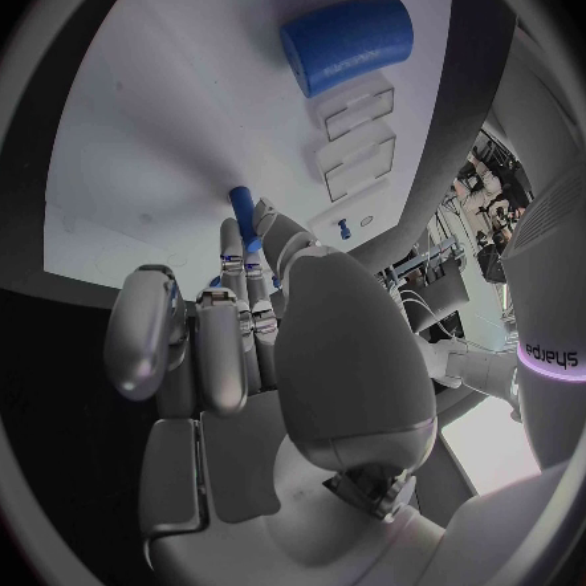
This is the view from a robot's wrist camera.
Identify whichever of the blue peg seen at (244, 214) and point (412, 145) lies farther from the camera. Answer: point (412, 145)
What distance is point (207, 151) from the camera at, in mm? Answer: approx. 98mm
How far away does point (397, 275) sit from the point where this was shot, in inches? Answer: approx. 52.1in
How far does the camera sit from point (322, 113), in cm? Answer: approx. 9.8cm
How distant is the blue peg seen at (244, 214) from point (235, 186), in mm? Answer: approx. 30mm
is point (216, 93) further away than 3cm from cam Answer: yes
